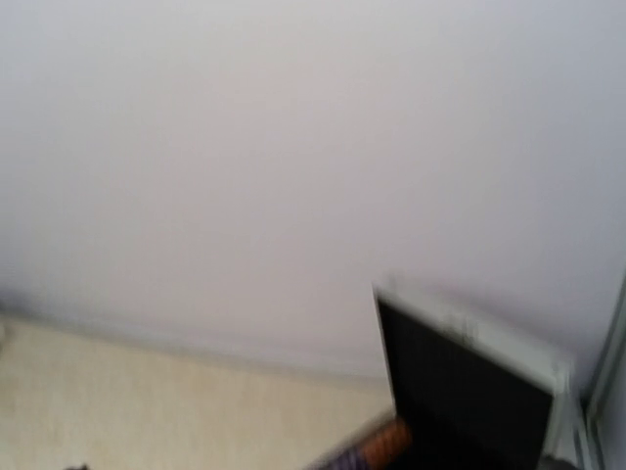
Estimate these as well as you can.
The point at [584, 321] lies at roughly 60 cm from the camera.
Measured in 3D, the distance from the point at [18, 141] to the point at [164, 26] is 33 cm.
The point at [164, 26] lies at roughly 57 cm from the camera.
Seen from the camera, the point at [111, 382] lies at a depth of 71 cm.
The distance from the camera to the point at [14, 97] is 68 cm.
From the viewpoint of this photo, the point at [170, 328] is 80 cm away.
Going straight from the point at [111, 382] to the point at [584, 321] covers 68 cm.
